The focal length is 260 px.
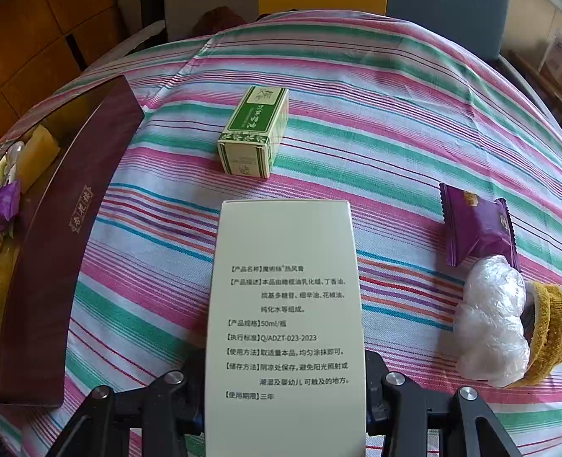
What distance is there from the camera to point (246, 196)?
163 millimetres

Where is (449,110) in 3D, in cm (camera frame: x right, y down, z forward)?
(17.7, -13.3, 21.2)

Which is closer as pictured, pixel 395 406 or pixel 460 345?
pixel 395 406

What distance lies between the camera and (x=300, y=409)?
6.0 centimetres

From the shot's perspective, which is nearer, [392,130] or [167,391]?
[167,391]

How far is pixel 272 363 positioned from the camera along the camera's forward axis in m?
0.068

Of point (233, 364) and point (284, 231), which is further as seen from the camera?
point (284, 231)

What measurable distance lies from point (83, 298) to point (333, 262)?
0.157m

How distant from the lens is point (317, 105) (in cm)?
21.0

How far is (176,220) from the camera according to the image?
0.509 feet

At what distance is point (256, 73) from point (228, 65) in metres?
0.049

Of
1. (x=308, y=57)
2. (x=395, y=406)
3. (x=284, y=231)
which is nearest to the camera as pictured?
(x=395, y=406)

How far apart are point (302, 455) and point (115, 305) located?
0.132 m

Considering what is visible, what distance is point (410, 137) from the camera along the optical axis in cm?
19.0

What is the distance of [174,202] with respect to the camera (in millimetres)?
162

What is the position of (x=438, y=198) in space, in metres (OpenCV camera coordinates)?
(0.112, -0.025, 0.159)

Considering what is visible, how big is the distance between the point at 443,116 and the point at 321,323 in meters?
0.253

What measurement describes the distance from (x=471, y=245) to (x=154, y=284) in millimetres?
185

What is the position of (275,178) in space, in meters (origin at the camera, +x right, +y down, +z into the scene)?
(-0.004, -0.034, 0.169)

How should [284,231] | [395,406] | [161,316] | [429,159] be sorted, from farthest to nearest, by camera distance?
1. [429,159]
2. [161,316]
3. [284,231]
4. [395,406]

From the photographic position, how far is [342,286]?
80 millimetres

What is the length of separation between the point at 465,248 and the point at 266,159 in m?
0.130

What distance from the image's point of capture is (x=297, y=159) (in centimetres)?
17.8
